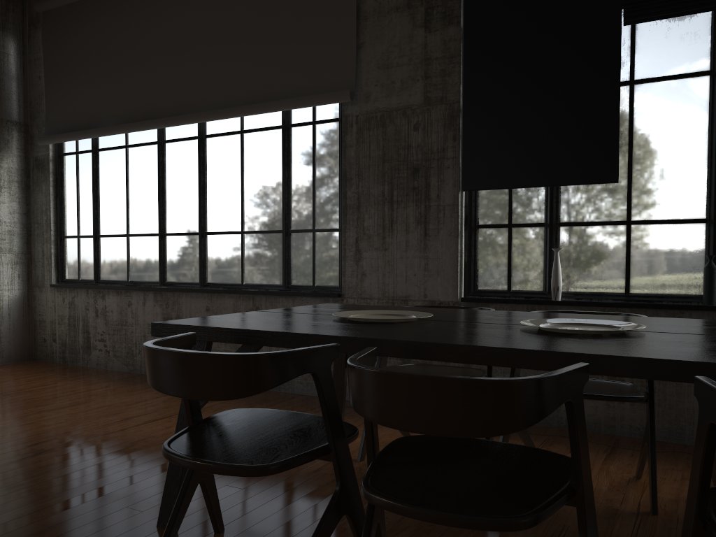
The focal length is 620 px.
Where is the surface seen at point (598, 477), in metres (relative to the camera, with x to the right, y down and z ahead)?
(1.45, 1.14, 3.74)

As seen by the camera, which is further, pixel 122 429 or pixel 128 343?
pixel 128 343

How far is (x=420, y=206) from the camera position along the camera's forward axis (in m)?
5.36

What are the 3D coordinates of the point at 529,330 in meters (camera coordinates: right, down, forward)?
(0.75, 0.18, 2.72)

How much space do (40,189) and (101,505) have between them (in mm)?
5862

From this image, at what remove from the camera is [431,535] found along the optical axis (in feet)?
9.64

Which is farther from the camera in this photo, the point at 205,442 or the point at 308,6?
the point at 308,6

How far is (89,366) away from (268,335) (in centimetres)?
573

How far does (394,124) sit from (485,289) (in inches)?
65.2

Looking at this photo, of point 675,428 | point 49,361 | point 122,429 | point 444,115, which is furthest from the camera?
point 49,361

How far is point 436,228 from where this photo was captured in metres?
5.29

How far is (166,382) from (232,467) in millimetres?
385

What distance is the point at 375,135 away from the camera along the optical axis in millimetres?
5542

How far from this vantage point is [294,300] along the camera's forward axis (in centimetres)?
604

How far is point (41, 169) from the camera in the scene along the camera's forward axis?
7874 mm

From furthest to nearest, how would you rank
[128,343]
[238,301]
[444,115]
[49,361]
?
[49,361] → [128,343] → [238,301] → [444,115]

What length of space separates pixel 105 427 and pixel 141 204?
3.15 metres

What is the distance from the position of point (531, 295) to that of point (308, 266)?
219 centimetres

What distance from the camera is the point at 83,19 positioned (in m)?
7.30

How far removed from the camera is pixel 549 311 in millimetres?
3979

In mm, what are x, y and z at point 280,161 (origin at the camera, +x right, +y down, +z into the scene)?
(-771, -1270, 6183)

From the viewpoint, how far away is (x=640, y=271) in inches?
182

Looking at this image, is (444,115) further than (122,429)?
Yes
